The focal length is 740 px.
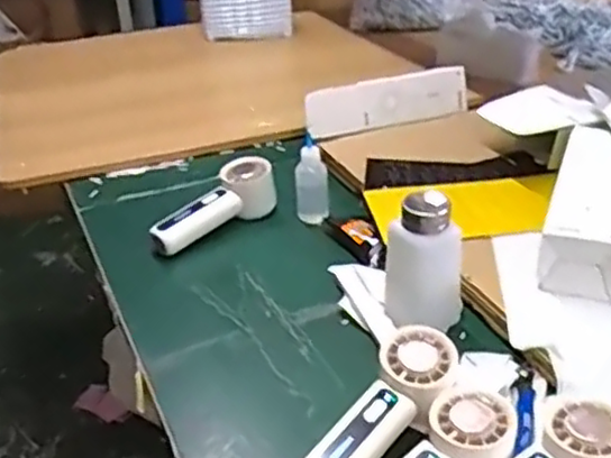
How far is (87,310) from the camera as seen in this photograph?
184.5cm

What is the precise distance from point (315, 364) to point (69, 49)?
954 mm

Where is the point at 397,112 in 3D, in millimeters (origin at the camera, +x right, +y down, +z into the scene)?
(126, -160, 1025)

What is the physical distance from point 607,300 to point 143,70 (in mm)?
921

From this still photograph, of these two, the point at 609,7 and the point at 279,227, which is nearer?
the point at 279,227

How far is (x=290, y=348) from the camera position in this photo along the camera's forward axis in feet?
2.139

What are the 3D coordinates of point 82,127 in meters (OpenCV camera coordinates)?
(-0.335, -0.153, 1.128)

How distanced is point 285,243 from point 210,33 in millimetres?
701

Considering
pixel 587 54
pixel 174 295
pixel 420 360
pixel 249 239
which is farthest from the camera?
pixel 587 54

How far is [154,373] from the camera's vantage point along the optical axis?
641 millimetres

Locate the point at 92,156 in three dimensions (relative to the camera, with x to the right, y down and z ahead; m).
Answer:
(-0.301, -0.103, 1.063)

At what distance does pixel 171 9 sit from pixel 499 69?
1.863m

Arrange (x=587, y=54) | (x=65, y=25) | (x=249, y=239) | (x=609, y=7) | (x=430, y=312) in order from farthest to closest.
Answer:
1. (x=65, y=25)
2. (x=609, y=7)
3. (x=587, y=54)
4. (x=249, y=239)
5. (x=430, y=312)

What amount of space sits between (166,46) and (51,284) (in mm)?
878

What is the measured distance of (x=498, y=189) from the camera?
819mm

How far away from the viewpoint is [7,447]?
1518 mm

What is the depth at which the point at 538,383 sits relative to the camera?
592 mm

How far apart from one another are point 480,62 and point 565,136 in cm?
47.0

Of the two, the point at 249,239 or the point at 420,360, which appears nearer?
the point at 420,360

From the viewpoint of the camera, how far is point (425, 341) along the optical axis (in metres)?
0.563

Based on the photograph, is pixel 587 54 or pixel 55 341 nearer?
pixel 587 54

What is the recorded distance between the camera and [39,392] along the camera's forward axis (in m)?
1.672

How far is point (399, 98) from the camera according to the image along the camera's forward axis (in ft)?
3.347
